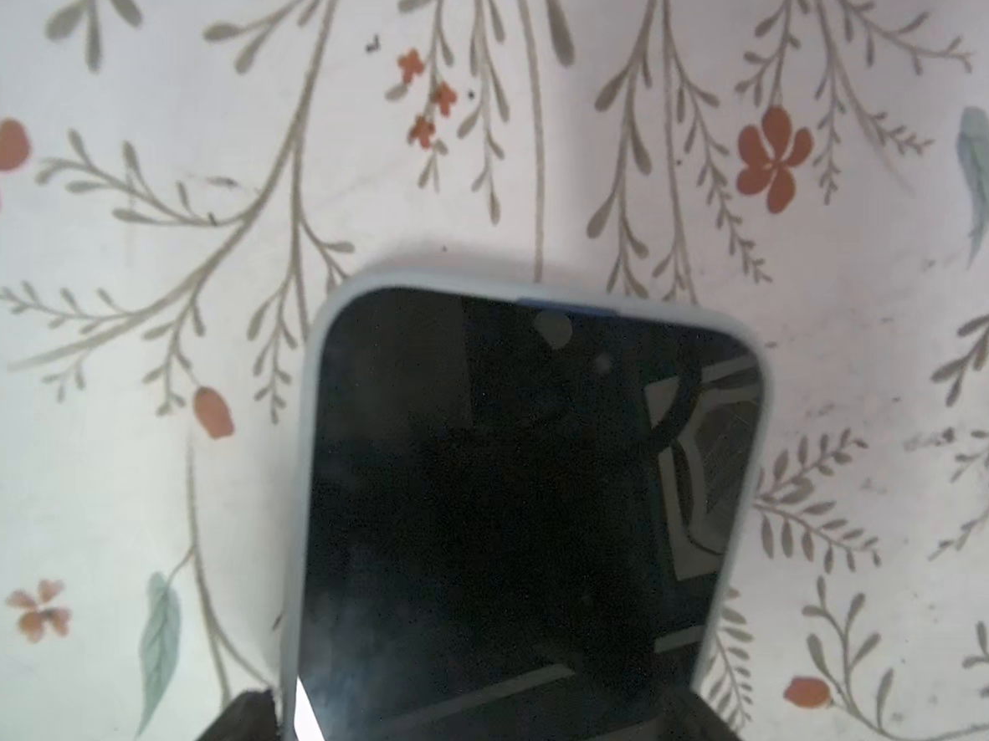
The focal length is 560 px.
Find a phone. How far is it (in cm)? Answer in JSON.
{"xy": [535, 432], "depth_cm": 9.2}
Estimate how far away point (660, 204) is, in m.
0.092
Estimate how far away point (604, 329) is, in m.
0.091
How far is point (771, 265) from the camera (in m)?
0.097
